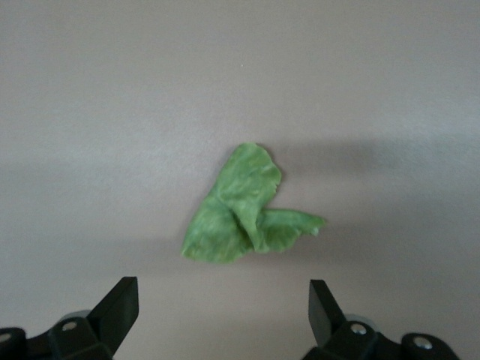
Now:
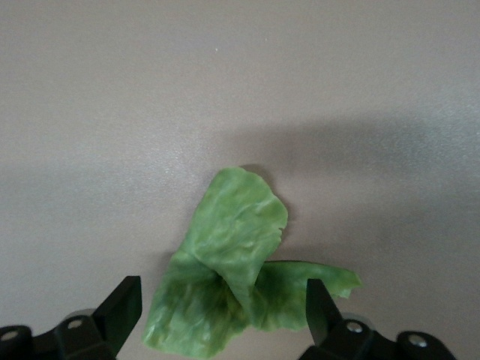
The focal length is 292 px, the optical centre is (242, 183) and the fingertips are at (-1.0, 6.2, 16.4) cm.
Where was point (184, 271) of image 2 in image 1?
[211, 209]
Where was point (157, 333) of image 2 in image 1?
[190, 248]
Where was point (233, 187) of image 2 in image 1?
[248, 155]
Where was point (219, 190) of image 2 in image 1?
[239, 156]
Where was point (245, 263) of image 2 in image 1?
[252, 204]
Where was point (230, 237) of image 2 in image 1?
[243, 187]
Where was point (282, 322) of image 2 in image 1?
[273, 245]
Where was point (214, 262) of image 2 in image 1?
[232, 203]
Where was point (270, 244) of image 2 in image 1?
[268, 193]
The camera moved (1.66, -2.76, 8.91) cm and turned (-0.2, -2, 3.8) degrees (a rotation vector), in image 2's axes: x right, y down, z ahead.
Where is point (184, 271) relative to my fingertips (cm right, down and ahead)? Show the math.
In image 1: (211, 209)
Lens distortion: small
With the camera's turn undone = (211, 209) rotated by (0.2, 2, -3.8) degrees = (223, 210)
Disparity in y = 210 − 271 = -61 px
Pixels from centre = 210 − 183 = 27 px
Depth = (focal length × move down − pixels from centre × move ahead) ÷ disparity = (292 × (-2.76) − 27 × 8.91) ÷ (-61) = (-805.92 − 240.57) ÷ (-61) = -1046.49 ÷ (-61) = 17.2 cm
Right of the camera = (x − centre x) × depth ÷ focal length = (184 − 242) × 17.2 ÷ 292 = -3.4 cm
Down from the camera = (y − centre y) × depth ÷ focal length = (271 − 183) × 17.2 ÷ 292 = 5.2 cm
Offset = (right, down, depth) − fingertips = (-3.4, 5.2, 17.2) − (-1.0, 6.2, 16.4) = (-2.4, -1.0, 0.8) cm
Would closing now pinch that exact spot? maybe
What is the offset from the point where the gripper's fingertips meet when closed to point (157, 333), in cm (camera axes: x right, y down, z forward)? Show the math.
In image 1: (190, 248)
Lens distortion: small
With the camera's turn undone = (190, 248) rotated by (0.2, 2, -3.8) degrees = (205, 250)
Disparity in y = 250 − 333 = -83 px
Pixels from centre = 250 − 183 = 67 px
Depth = (focal length × move down − pixels from centre × move ahead) ÷ disparity = (292 × (-2.76) − 67 × 8.91) ÷ (-83) = (-805.92 − 596.97) ÷ (-83) = -1402.89 ÷ (-83) = 16.9 cm
Right of the camera = (x − centre x) × depth ÷ focal length = (157 − 242) × 16.9 ÷ 292 = -4.9 cm
Down from the camera = (y − centre y) × depth ÷ focal length = (333 − 183) × 16.9 ÷ 292 = 8.7 cm
Offset = (right, down, depth) − fingertips = (-4.9, 8.7, 16.9) − (-1.0, 6.2, 16.4) = (-3.9, 2.5, 0.5) cm
Would closing now pinch that exact spot? no
